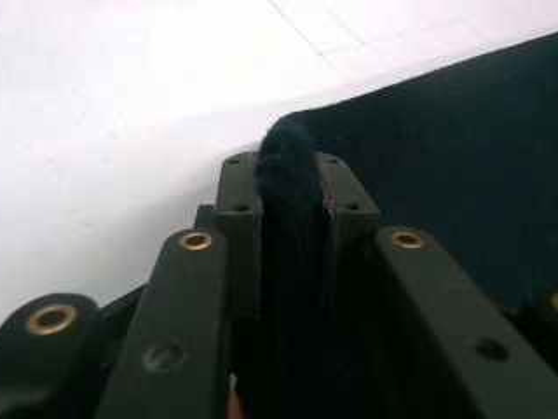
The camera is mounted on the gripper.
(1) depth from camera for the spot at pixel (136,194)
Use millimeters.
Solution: Roughly 119 mm.
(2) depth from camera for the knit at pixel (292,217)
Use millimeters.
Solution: Roughly 88 mm.
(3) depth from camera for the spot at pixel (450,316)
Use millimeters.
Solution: Roughly 58 mm.
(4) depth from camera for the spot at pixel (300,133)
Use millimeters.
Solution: Roughly 113 mm.
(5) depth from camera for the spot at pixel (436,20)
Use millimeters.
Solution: Roughly 237 mm.
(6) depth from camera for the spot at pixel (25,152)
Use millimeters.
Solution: Roughly 117 mm.
